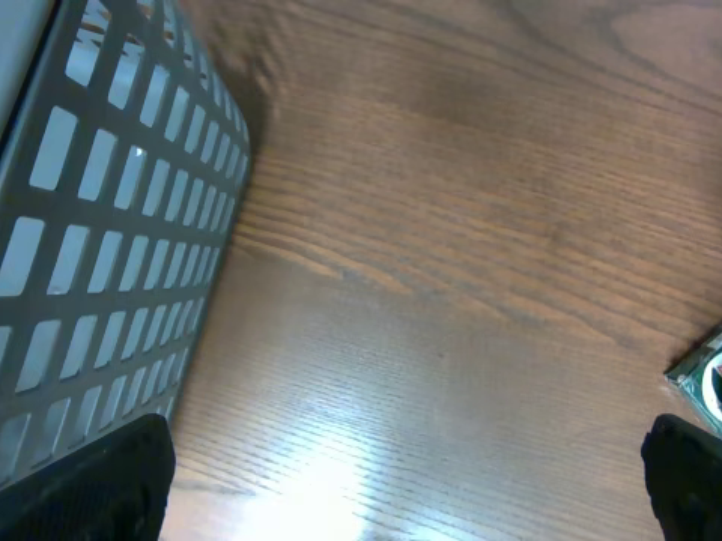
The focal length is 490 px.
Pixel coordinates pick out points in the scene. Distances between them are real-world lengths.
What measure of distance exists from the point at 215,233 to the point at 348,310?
4.52 inches

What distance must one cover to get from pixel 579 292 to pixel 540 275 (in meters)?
0.03

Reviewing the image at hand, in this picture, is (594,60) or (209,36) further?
(209,36)

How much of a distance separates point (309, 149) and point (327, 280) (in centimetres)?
10.7

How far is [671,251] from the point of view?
0.36m

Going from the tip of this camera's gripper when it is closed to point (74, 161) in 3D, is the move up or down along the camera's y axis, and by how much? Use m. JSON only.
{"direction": "up", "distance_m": 0.072}

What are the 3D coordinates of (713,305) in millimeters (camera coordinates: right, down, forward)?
(278, 28, 360)

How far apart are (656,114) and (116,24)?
1.240ft

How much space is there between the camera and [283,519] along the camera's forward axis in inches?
15.41

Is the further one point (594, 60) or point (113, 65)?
point (594, 60)

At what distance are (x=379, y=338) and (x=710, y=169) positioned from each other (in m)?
0.30

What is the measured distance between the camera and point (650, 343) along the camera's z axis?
14.34 inches

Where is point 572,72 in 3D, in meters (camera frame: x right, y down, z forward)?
(0.171, -0.160, 0.380)

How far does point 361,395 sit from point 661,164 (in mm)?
302

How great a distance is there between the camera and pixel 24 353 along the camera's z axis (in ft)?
0.59

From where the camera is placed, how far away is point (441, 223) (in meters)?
0.39

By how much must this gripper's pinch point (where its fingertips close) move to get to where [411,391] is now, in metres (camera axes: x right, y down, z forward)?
(0.033, 0.062, 0.289)

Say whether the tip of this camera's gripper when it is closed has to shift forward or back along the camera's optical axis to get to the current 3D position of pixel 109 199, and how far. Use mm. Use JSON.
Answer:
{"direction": "forward", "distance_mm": 111}

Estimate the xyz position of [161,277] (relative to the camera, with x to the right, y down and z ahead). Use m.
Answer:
(-0.111, 0.004, 0.284)

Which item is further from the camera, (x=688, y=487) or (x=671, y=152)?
(x=671, y=152)

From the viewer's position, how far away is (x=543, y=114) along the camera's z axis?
0.38 m

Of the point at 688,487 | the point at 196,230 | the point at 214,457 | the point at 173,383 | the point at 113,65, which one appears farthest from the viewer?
the point at 214,457

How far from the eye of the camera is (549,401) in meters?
0.37

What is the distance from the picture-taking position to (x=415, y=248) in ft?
1.27

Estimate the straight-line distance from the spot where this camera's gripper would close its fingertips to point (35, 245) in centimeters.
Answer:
15.1

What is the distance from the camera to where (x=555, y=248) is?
0.38 m

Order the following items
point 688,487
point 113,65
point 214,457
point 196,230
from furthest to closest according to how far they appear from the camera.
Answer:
point 214,457 → point 196,230 → point 113,65 → point 688,487
